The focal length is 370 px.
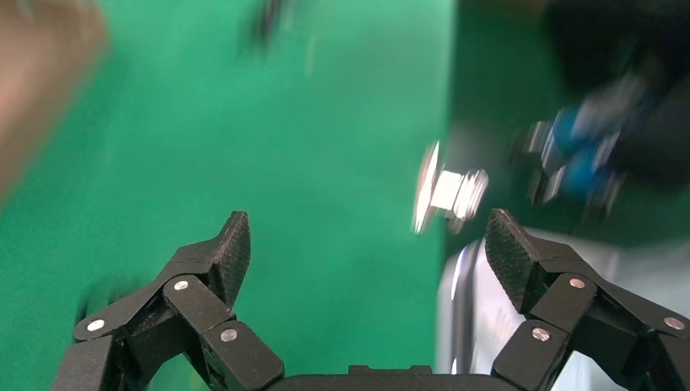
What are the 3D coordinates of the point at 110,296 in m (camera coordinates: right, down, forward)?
(-0.182, 0.079, 0.281)

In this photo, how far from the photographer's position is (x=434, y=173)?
33.2cm

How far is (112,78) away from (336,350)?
0.315 m

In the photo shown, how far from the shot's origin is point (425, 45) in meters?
0.376

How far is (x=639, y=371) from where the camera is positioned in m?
0.093

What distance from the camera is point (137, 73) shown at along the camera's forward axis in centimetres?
34.3

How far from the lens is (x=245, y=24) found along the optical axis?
36.9cm

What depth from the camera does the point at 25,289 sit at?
0.908ft

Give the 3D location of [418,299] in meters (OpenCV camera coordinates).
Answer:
(0.060, 0.084, 0.296)

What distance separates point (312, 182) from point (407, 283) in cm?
11.7

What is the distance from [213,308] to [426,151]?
0.275 m

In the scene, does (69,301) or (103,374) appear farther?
(69,301)

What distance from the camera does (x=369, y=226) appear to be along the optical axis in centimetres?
31.1

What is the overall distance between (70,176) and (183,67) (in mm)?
138

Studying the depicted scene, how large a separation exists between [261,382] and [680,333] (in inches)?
3.95

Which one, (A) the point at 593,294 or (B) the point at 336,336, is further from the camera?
(B) the point at 336,336

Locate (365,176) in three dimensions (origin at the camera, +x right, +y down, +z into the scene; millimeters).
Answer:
(18, -17, 325)

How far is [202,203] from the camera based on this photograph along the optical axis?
0.307m

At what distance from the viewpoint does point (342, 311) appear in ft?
0.946

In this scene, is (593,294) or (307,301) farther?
(307,301)

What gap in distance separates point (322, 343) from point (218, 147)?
0.188 m
